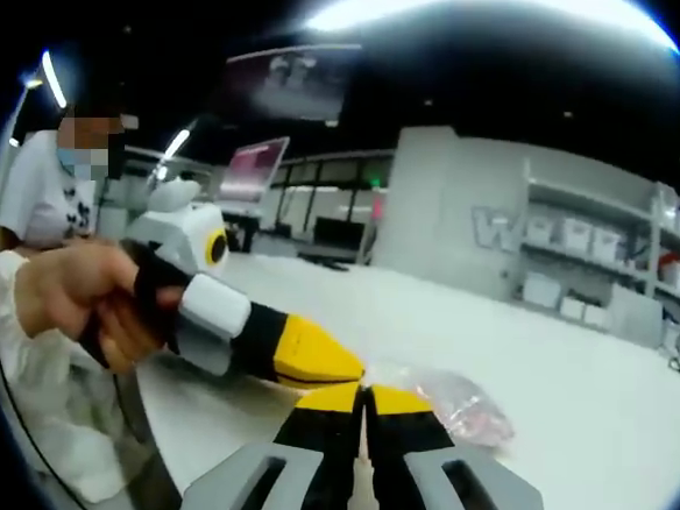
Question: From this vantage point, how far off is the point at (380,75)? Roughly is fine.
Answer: 2.4 m

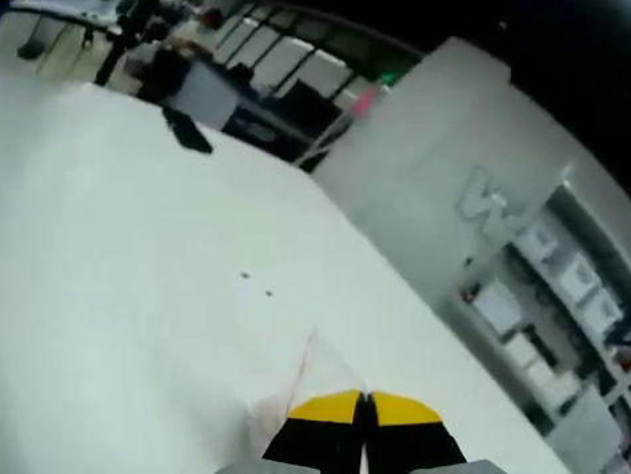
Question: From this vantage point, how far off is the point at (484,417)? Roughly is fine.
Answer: 0.4 m

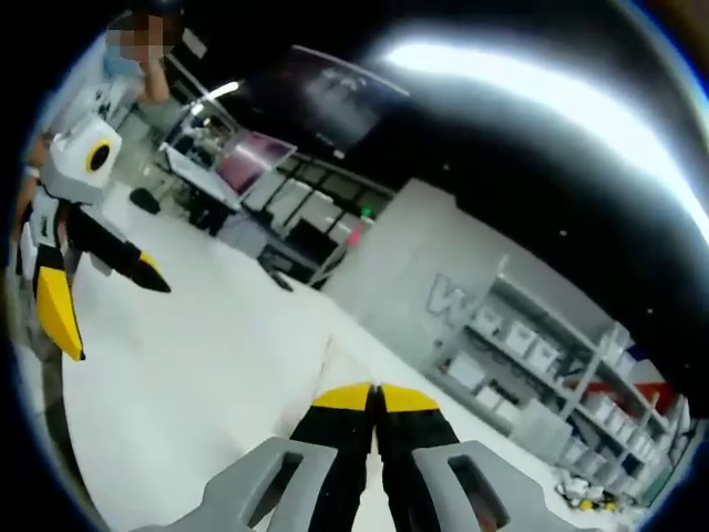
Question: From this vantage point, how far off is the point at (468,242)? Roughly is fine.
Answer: 2.9 m

